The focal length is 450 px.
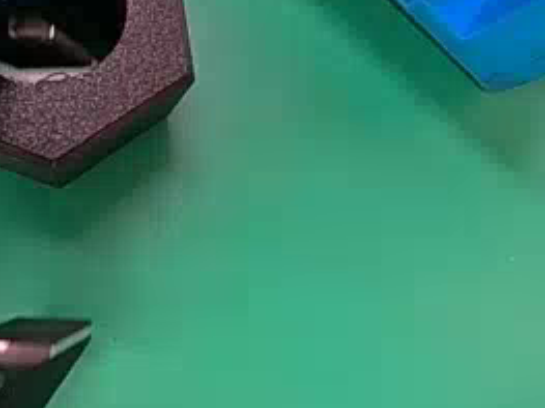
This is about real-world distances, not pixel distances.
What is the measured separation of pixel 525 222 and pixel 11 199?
0.903 ft

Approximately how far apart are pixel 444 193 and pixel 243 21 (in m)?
0.14

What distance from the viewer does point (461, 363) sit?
0.24 metres

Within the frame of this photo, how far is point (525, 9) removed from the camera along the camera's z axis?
0.19 metres

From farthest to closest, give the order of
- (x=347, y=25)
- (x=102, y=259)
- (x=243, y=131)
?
(x=347, y=25), (x=243, y=131), (x=102, y=259)

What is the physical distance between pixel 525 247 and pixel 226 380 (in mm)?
197

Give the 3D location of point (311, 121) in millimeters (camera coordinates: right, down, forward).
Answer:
(20, -41, 220)

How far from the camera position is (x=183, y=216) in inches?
7.67

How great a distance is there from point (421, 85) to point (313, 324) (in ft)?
0.47

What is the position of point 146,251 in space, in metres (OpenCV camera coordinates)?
(-0.052, 0.020, 0.189)

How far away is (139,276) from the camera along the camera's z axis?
187 millimetres

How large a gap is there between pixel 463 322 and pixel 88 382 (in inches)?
7.52

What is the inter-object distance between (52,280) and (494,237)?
0.763 feet

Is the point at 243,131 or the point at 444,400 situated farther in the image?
the point at 444,400

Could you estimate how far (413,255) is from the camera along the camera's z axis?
0.779 feet

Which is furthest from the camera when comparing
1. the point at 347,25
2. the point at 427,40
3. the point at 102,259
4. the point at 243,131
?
the point at 427,40

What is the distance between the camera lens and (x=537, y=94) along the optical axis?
286 mm

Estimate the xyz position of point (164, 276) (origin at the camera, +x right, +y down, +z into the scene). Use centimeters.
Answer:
(-4.5, 3.0, 19.1)

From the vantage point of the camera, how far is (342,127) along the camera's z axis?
22.6 cm

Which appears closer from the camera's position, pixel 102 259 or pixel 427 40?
pixel 102 259

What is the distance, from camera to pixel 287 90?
0.22 meters

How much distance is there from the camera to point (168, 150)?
0.19 m

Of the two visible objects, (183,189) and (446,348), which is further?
(446,348)
